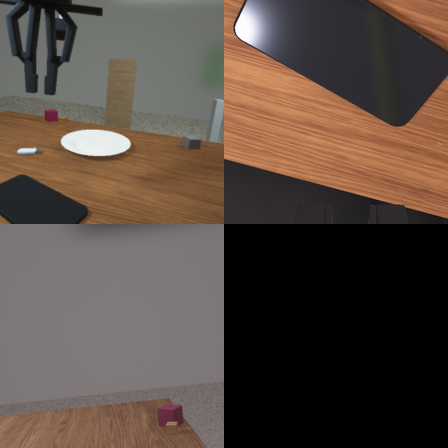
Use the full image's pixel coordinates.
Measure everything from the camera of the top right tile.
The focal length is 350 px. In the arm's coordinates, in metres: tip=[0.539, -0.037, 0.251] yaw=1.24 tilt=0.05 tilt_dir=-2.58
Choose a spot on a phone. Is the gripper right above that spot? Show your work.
Phone: pixel (339, 39)
Where the gripper would land: (362, 47)
Offset right in the image: about -0.016 m
Offset up in the image: about 0.006 m
Image right, in the arm's axes = (cos(yaw), sin(yaw)) = (cos(1.24), sin(1.24)) = (0.325, 0.946)
Image up, in the arm's axes = (-sin(yaw), cos(yaw)) = (-0.946, 0.325)
Move = offset right * image right + offset up * image up = -0.016 * (0.325, 0.946) + 0.006 * (-0.946, 0.325) = (-0.011, -0.013) m
New position = tip + move = (0.539, -0.037) + (-0.011, -0.013) = (0.528, -0.050) m
Length of the move = sqrt((-0.011)^2 + (-0.013)^2) = 0.017 m
Lined up (within 0.02 m)? 0.017 < 0.02, so yes
